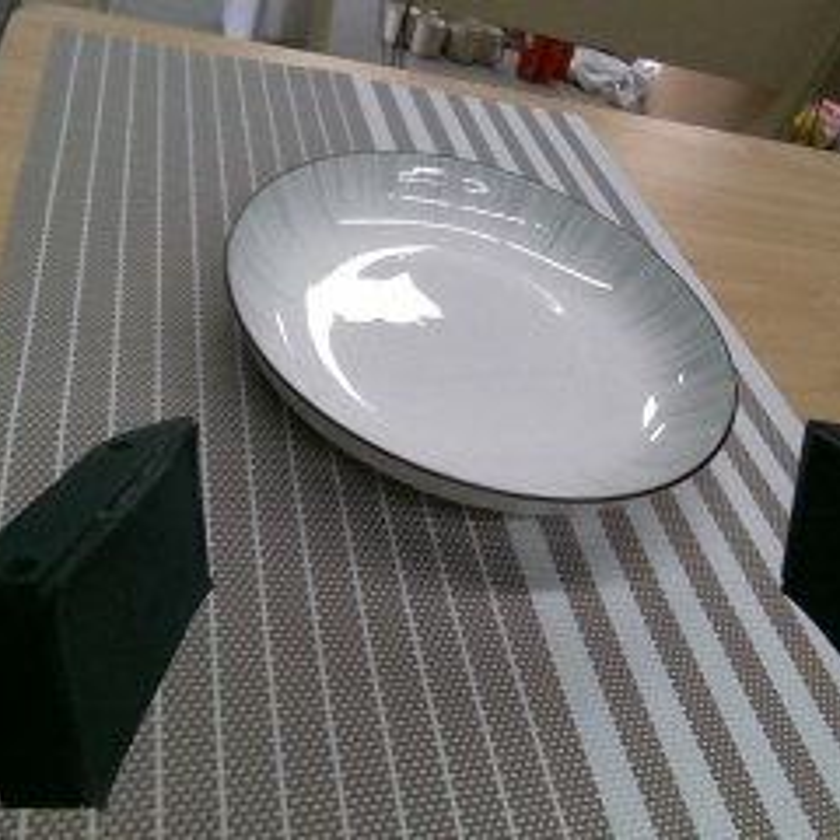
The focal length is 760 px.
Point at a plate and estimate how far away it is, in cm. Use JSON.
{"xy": [477, 337], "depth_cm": 29.3}
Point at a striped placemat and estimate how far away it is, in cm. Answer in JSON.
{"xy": [463, 673], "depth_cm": 19.6}
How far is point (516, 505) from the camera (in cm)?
20.6
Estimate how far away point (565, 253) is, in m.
0.32
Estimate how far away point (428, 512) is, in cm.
22.9
